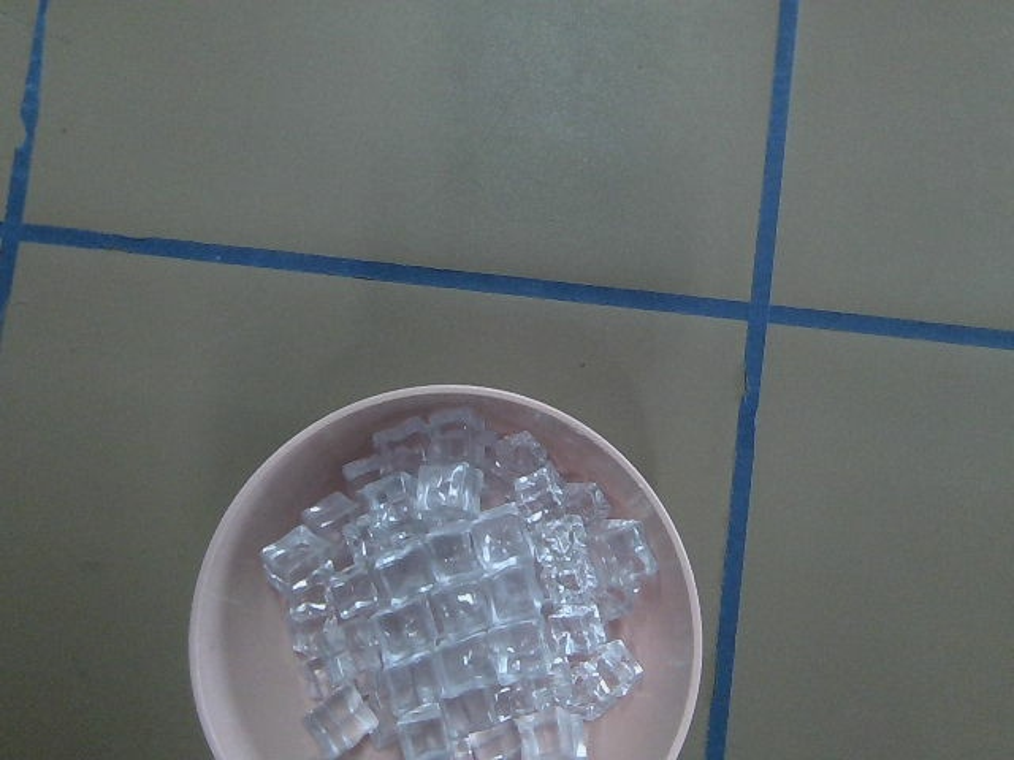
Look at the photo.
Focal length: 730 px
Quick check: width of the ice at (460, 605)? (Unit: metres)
~0.026 m
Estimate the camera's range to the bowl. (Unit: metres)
~0.315 m
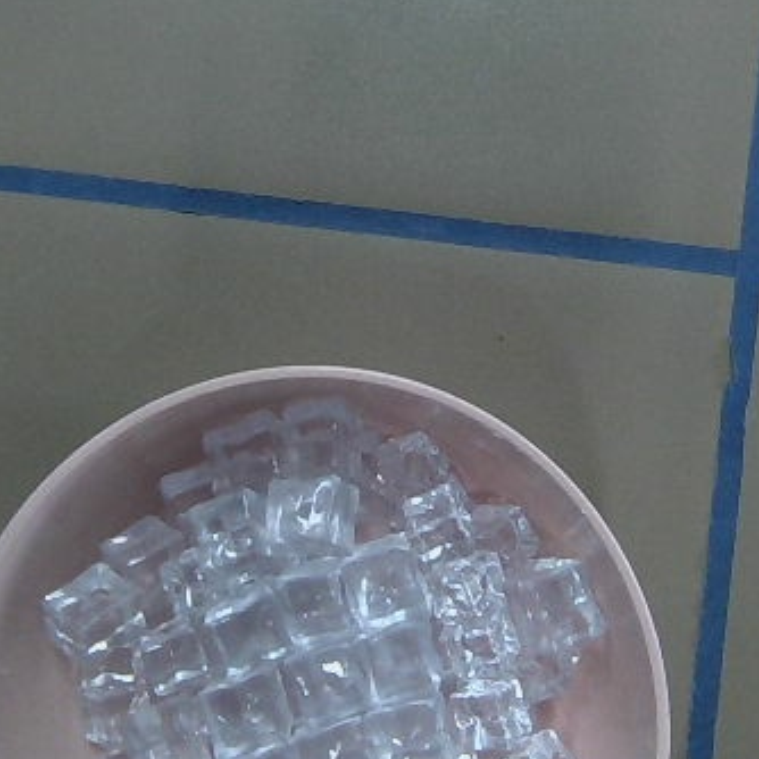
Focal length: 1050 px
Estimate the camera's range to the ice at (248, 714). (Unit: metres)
~0.332 m
